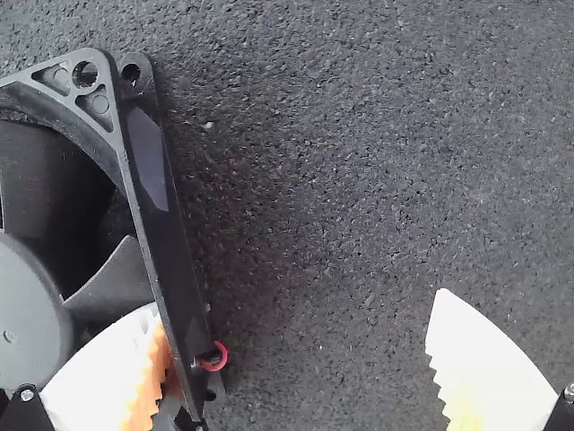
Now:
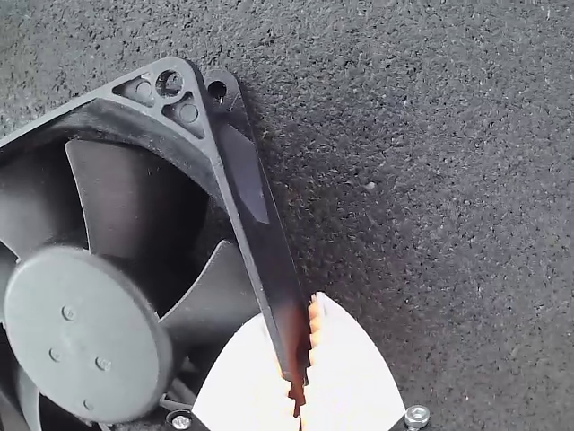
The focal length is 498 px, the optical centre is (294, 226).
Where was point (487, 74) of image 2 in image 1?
[332, 16]
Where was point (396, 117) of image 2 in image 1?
[235, 59]
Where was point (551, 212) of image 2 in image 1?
[402, 155]
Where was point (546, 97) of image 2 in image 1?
[398, 38]
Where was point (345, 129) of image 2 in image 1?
[185, 72]
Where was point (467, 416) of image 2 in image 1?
[324, 366]
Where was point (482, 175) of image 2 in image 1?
[324, 115]
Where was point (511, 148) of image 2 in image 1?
[356, 88]
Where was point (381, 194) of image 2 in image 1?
[218, 134]
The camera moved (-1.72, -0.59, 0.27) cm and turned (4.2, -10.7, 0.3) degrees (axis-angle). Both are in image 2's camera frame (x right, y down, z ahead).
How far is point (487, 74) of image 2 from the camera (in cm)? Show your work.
In image 1: (332, 16)
Lens distortion: too large to triangulate
Estimated depth ≈ 10.6 cm
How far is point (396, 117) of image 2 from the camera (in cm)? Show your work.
In image 1: (235, 59)
Lens distortion: too large to triangulate
Estimated depth ≈ 11.3 cm
